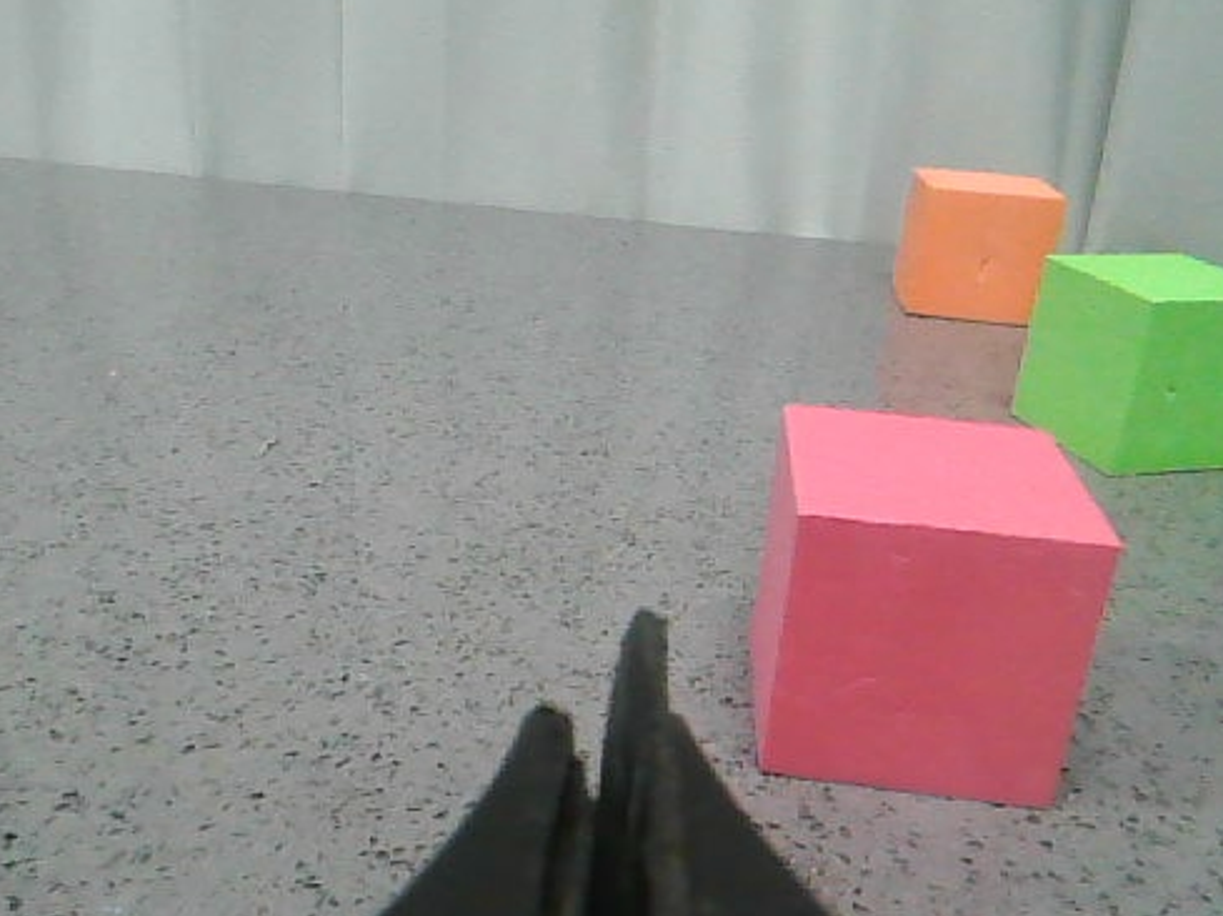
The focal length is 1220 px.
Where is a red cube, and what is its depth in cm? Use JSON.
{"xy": [941, 551], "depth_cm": 23.1}
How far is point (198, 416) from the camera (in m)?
0.407
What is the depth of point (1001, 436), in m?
0.275
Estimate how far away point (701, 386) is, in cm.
47.7
